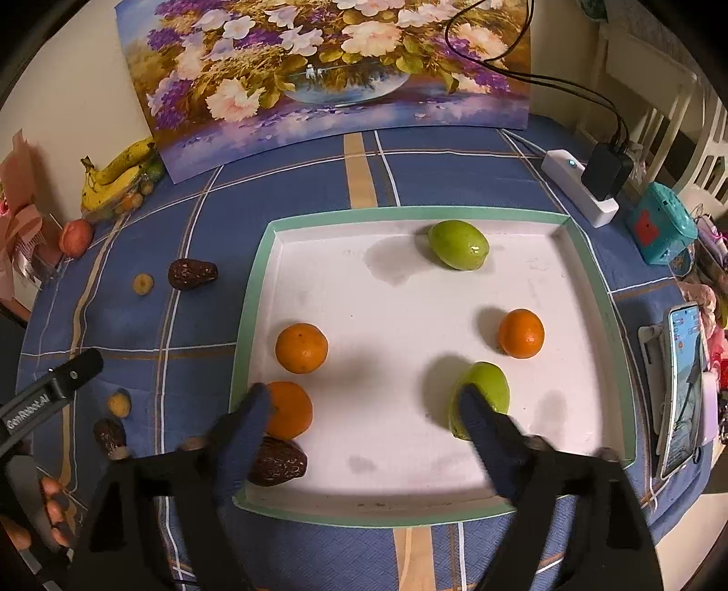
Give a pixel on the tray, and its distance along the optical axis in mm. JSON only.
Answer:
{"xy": [254, 282], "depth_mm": 209}

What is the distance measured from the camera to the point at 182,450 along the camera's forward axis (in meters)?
0.066

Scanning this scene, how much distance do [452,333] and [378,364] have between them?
0.059 m

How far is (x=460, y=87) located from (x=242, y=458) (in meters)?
0.455

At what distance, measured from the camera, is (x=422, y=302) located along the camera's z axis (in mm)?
213

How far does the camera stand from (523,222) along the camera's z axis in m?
0.221

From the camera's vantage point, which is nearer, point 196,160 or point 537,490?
point 537,490

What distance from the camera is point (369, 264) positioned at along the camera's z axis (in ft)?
0.762

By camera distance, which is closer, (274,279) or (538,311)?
(538,311)

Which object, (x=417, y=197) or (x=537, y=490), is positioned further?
(x=417, y=197)

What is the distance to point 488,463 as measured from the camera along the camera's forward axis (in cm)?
7.3

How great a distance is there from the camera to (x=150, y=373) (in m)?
0.211

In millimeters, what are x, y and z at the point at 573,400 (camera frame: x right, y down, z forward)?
(164, 69, 163)

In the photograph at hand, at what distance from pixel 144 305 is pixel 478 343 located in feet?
1.116

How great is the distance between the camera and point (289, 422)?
0.517ft

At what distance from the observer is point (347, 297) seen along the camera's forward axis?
22.1cm

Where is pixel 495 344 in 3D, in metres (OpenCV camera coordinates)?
(0.099, 0.024, 0.191)

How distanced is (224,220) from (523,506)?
1.125ft
